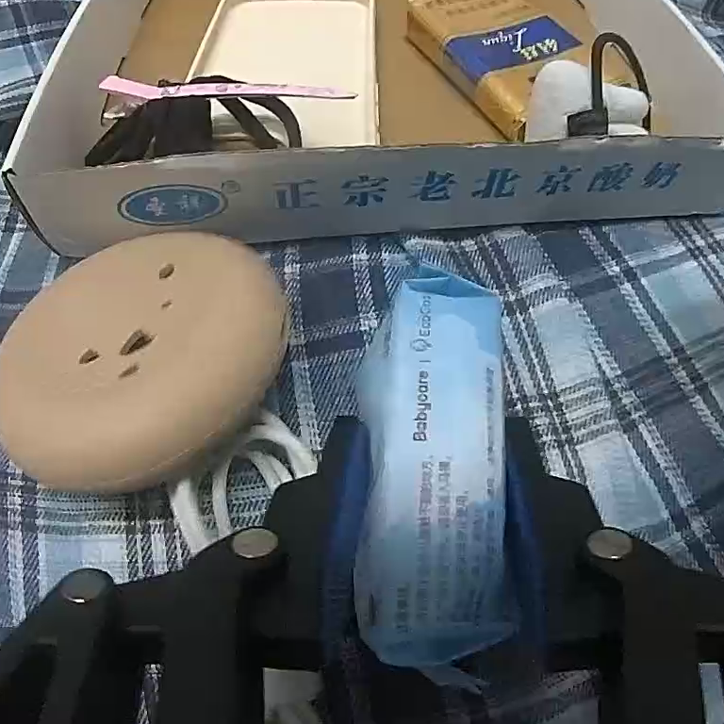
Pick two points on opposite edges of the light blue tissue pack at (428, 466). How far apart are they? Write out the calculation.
Actual size ≈ 2.2 cm
Opposite edges: (372, 470), (504, 463)
Apparent size = √((504 − 372)² + (470 − 463)²) = 132 px
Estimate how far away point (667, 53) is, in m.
0.22
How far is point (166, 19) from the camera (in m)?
0.23
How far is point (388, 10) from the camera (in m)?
0.25
